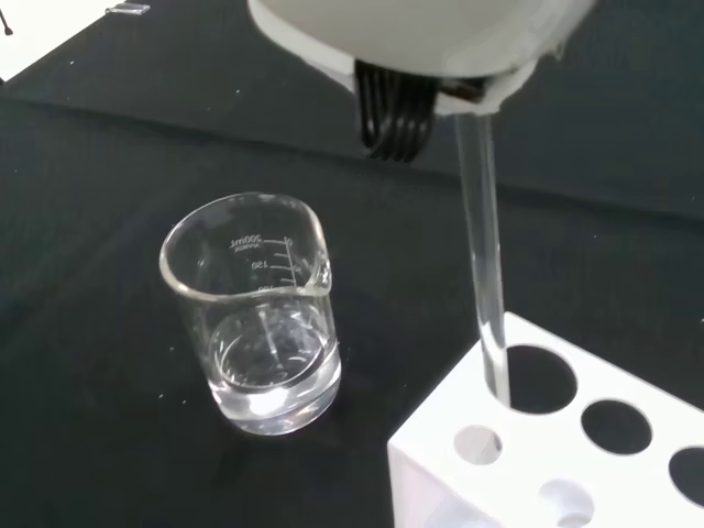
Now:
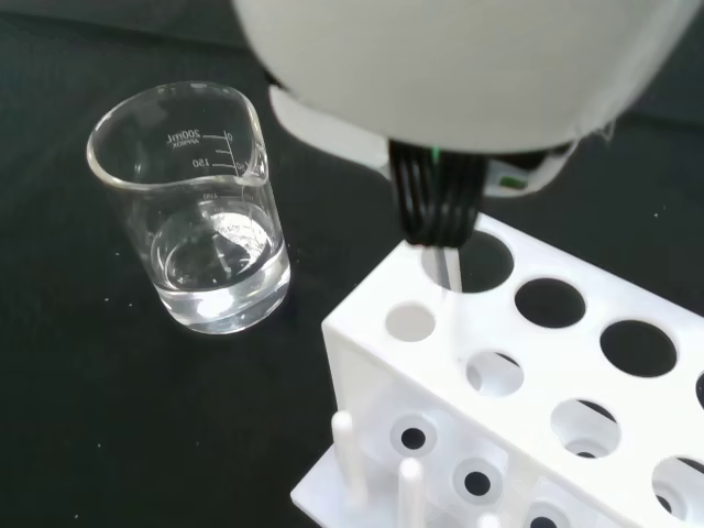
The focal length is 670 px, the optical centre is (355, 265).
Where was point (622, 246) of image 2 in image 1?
[675, 353]
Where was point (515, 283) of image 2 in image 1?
[581, 405]
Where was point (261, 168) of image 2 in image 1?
[324, 276]
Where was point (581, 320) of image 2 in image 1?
[648, 446]
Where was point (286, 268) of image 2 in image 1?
[337, 366]
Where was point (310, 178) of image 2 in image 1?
[359, 274]
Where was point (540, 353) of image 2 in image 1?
[611, 484]
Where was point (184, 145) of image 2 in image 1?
[245, 249]
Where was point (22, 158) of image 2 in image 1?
[82, 249]
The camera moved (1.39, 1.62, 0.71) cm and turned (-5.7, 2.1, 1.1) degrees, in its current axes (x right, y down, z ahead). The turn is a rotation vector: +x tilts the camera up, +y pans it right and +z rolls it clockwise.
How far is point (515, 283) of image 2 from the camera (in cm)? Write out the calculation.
Match in image 1: (581, 405)
Lens distortion: small
Without the rotation = (581, 405) rotated by (5.7, -2.1, -1.1) degrees = (553, 331)
Shift in y = 331 - 283 = 48 px
Pixels from centre = 331 - 265 = 66 px
Depth = (focal length * move down - pixels from centre * move ahead) / shift = (670 * 1.62 - 66 * 0.71) / 48 = (1085.4 - 46.86) / 48 = 1038.54 / 48 = 21.6 cm
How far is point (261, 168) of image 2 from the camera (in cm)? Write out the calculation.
Match in image 1: (324, 276)
Lens distortion: small
Without the rotation = (324, 276) rotated by (5.7, -2.1, -1.1) degrees = (299, 210)
Shift in y = 210 - 168 = 42 px
Pixels from centre = 210 - 265 = -55 px
Depth = (focal length * move down - pixels from centre * move ahead) / shift = (670 * 1.62 - (-55) * 0.71) / 42 = (1085.4 - (-39.05)) / 42 = 1124.45 / 42 = 26.8 cm
